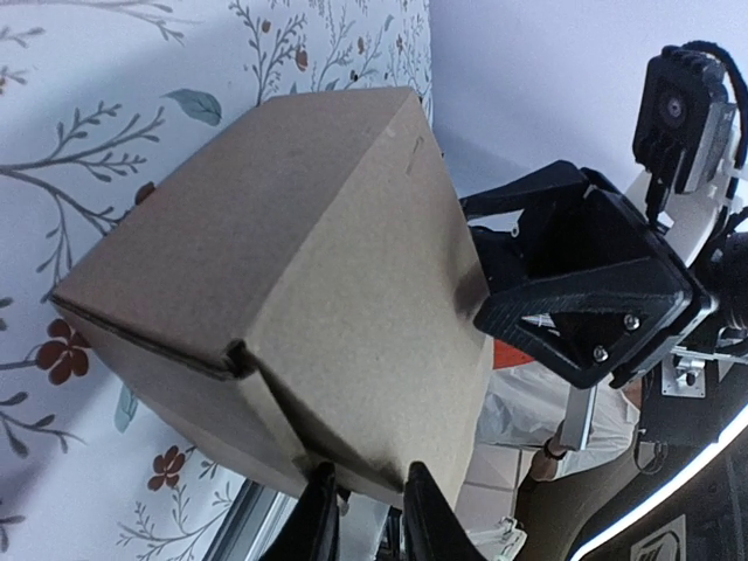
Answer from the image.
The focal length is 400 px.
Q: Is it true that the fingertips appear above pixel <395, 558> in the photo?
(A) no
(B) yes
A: (B)
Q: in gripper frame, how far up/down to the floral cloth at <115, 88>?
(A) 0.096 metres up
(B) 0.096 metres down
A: (A)
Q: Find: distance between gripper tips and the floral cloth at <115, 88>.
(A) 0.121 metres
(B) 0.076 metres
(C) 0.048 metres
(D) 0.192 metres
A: (A)
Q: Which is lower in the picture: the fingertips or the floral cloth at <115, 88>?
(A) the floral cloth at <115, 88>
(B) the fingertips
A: (B)
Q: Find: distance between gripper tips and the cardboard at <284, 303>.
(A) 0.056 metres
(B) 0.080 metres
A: (A)
